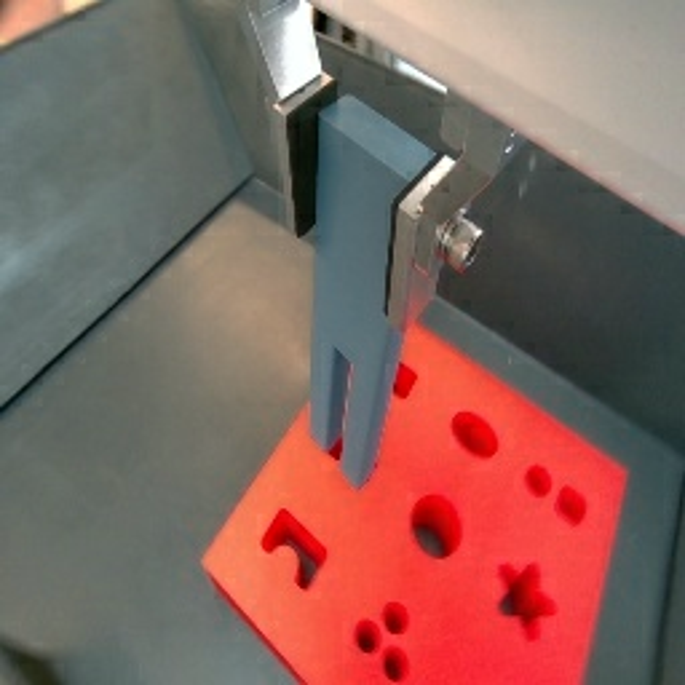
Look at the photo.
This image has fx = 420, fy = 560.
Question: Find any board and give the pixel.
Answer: (x=509, y=523)

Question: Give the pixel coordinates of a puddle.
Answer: Not visible

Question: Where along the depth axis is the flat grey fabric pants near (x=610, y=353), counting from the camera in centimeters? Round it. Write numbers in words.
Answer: Not in view

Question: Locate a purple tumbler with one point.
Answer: No purple tumbler in this image

